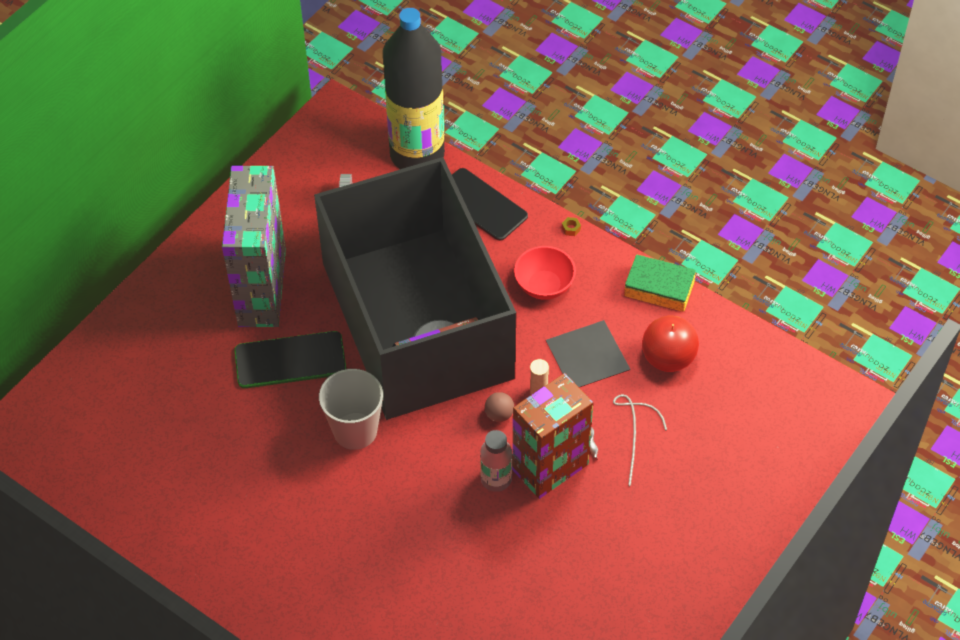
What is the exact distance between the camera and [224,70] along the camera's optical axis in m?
2.91

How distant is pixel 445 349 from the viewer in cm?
261.5

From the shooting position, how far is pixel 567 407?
8.272 ft

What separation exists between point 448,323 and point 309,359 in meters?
0.21

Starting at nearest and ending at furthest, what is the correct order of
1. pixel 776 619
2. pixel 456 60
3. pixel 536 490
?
pixel 776 619 < pixel 536 490 < pixel 456 60

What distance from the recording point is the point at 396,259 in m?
2.87

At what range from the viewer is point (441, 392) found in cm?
270.1

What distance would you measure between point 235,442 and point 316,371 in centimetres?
16.1

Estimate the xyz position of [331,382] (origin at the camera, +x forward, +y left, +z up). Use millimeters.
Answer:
(2642, 209, -88)

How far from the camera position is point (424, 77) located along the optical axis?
9.152 feet

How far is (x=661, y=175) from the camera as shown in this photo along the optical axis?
12.839 feet

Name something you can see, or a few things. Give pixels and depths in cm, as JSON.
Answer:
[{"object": "ball", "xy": [499, 407], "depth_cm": 267.2}, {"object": "bottle", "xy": [413, 93], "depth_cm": 281.2}]

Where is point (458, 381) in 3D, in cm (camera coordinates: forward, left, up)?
(269.4, 3.1, -8.8)

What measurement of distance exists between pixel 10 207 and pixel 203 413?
400 mm

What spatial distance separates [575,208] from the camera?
3865 millimetres

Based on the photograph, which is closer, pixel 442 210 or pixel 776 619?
pixel 776 619

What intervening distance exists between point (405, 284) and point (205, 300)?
0.993ft

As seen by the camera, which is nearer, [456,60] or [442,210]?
[442,210]
